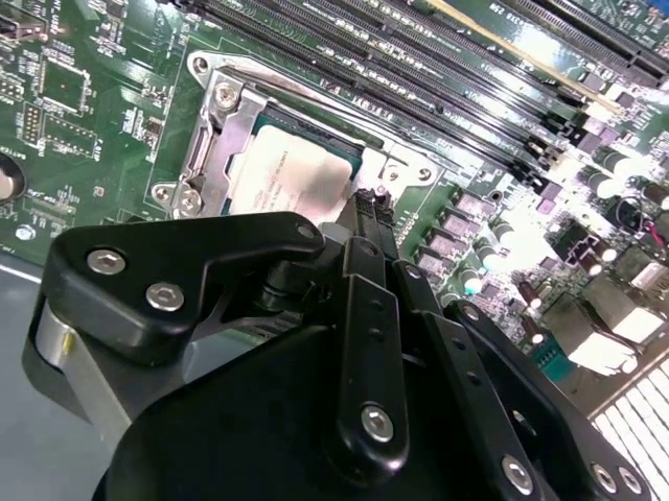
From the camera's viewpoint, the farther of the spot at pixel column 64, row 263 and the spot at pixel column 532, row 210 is the spot at pixel column 532, row 210.
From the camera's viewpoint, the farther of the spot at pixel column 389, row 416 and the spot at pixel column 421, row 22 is the spot at pixel column 421, row 22.
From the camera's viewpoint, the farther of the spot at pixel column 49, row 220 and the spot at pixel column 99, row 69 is the spot at pixel column 49, row 220.
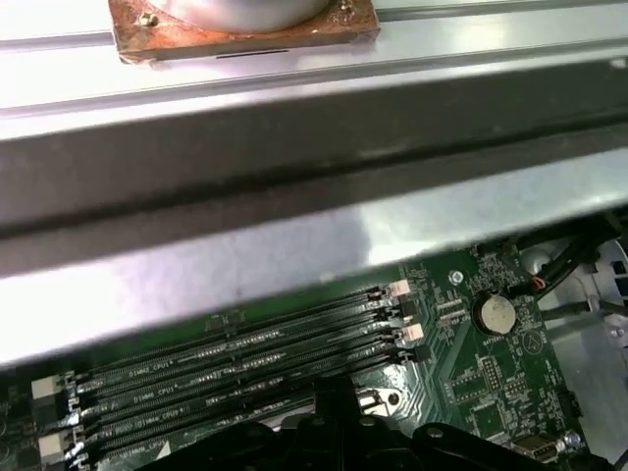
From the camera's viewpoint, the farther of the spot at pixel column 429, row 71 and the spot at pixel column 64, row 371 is the spot at pixel column 429, row 71.
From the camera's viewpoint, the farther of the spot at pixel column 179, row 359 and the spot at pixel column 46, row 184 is the spot at pixel column 179, row 359.
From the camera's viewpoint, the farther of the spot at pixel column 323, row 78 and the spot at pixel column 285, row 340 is the spot at pixel column 323, row 78.
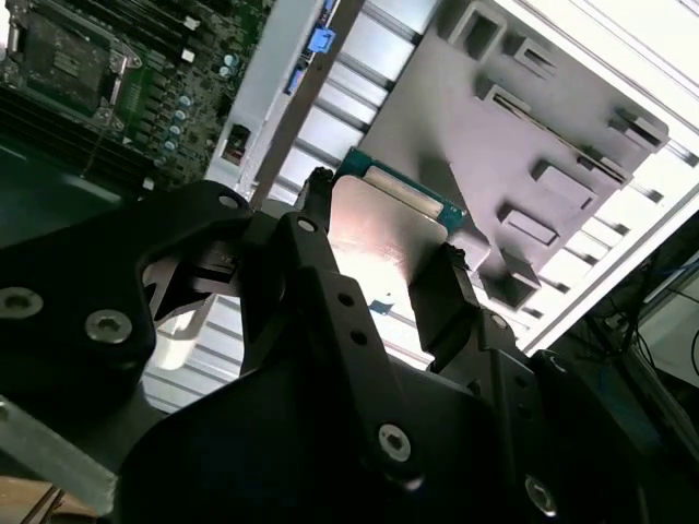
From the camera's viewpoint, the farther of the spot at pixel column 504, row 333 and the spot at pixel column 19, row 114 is the spot at pixel column 19, row 114.
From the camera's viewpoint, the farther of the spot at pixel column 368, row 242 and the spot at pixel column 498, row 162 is the spot at pixel column 498, row 162.
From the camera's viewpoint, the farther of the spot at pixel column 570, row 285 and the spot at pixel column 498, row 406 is the spot at pixel column 570, row 285.
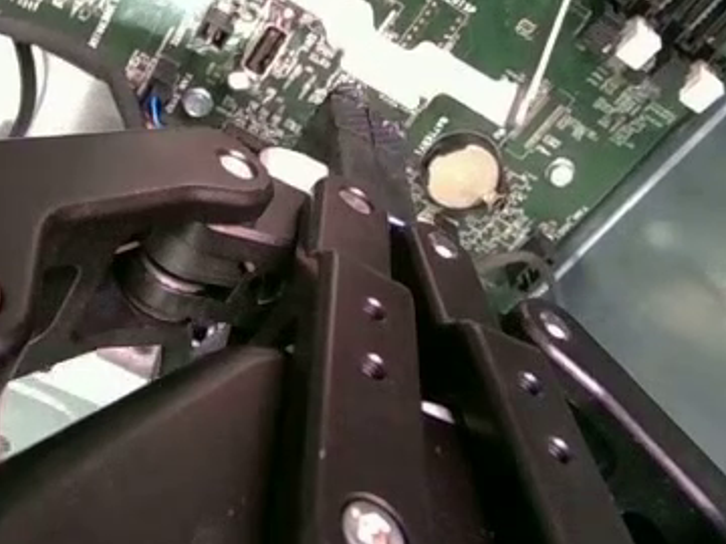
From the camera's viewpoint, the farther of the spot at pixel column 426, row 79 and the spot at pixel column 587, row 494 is the spot at pixel column 426, row 79.
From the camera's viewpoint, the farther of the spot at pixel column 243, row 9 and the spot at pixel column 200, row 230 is the spot at pixel column 243, row 9.
